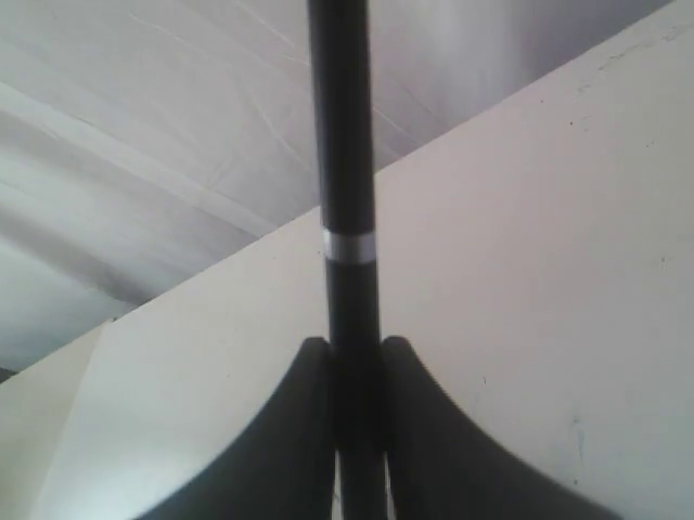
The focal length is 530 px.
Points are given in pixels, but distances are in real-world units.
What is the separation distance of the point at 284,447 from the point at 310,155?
703 mm

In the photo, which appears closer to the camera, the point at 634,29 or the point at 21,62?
the point at 634,29

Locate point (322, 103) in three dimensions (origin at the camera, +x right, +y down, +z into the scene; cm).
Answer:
(-0.4, -2.2, 8.9)

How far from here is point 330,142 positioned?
0.297ft

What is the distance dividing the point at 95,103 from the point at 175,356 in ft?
1.207

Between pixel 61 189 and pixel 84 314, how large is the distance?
20.13 inches

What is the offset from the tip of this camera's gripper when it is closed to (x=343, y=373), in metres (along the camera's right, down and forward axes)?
(-0.002, -0.007, -0.017)

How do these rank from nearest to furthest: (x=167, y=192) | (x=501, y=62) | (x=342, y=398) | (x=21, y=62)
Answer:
(x=342, y=398)
(x=501, y=62)
(x=21, y=62)
(x=167, y=192)

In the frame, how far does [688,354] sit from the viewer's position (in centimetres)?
30.8

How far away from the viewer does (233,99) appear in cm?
69.1

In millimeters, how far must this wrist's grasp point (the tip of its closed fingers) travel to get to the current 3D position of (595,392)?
271

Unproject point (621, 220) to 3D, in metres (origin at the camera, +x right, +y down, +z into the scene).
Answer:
(0.193, -0.011, 0.377)

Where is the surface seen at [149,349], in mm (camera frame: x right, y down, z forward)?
(-315, 182, 859)

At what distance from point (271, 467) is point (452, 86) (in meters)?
0.613

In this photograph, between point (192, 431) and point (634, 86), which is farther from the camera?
point (192, 431)

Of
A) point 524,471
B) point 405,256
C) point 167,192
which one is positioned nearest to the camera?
point 524,471

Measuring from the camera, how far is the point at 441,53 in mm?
599

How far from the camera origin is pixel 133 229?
0.976 m

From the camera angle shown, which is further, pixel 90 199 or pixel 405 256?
pixel 90 199

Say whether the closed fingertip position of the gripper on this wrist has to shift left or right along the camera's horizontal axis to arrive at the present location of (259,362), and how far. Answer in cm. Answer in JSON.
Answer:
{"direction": "left", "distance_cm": 10.1}

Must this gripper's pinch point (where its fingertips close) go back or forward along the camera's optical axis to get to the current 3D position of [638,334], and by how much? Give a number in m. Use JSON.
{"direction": "forward", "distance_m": 0.213}

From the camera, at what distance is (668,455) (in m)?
0.291

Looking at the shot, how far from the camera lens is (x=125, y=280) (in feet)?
3.708

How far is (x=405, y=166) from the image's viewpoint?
0.604m

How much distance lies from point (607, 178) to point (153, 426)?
630mm

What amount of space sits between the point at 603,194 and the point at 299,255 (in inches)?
14.53

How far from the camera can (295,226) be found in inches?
27.97
